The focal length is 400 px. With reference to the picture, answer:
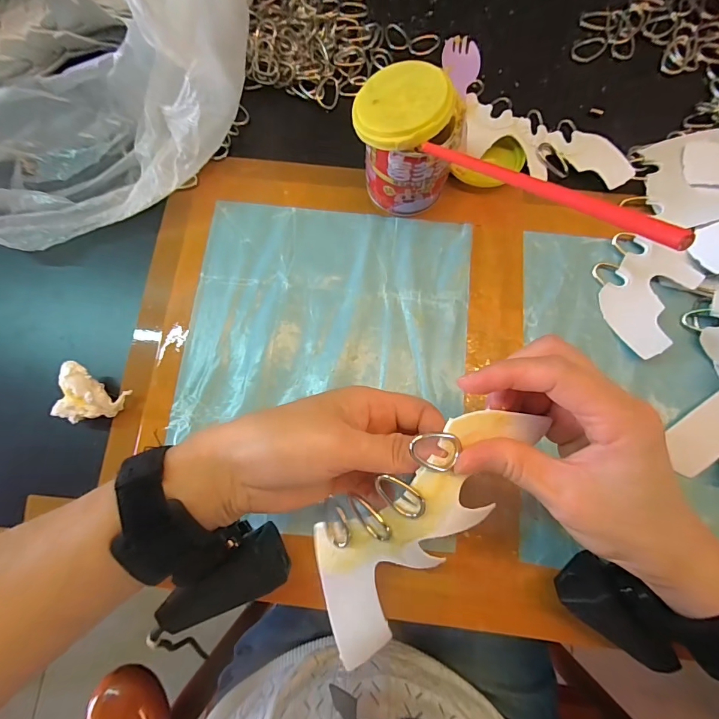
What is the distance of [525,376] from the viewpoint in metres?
0.174

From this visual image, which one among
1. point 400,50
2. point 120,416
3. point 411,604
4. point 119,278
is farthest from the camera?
point 400,50

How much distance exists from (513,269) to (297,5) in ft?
1.004

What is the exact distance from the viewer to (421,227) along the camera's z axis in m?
0.320

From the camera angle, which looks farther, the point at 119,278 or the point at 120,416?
the point at 119,278

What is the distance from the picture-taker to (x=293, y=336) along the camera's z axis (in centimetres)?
30.4

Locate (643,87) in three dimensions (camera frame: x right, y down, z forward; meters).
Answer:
(0.246, -0.236, 0.344)

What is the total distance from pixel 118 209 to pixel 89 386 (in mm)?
140

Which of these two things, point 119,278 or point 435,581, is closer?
point 435,581

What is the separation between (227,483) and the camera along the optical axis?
195 millimetres

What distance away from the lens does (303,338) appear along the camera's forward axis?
304 millimetres

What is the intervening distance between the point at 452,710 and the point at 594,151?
1.546 ft

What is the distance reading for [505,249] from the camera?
315 millimetres

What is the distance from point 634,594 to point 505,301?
199 mm

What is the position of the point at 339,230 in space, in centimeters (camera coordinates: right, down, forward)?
(-1.6, -10.5, 32.2)

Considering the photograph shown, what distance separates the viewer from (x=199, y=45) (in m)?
0.262

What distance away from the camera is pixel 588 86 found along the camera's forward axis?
346mm

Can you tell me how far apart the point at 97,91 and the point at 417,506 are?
0.382 m

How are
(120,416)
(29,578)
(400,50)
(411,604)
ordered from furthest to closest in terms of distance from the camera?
(400,50) > (120,416) > (411,604) > (29,578)

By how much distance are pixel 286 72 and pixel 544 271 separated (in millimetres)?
273

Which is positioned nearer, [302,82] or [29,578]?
[29,578]

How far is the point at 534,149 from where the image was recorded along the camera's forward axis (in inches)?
12.61

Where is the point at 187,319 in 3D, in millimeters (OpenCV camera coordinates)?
(-135, -31, 312)
